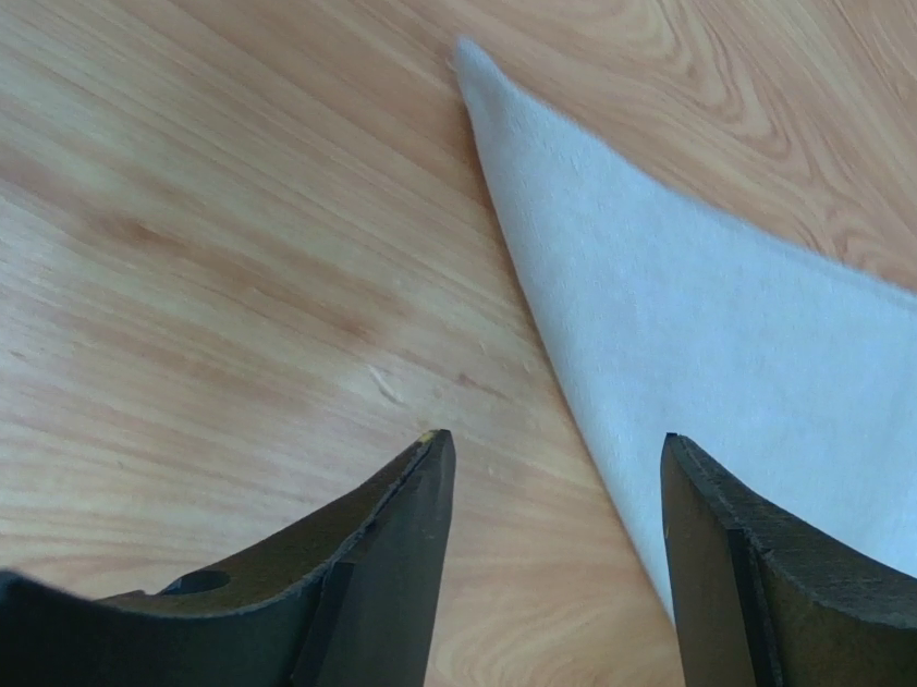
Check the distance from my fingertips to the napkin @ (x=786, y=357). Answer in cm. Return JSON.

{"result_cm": 17.6}

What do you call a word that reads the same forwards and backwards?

It is called a palindrome.

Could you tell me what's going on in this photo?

Two dark gripper fingers are seen from above a wood-grained surface, with a pale piece of cloth lying on the right side.

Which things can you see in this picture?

A pale blue-grey cloth, a wood-grained surface and two dark gripper fingers are in view.

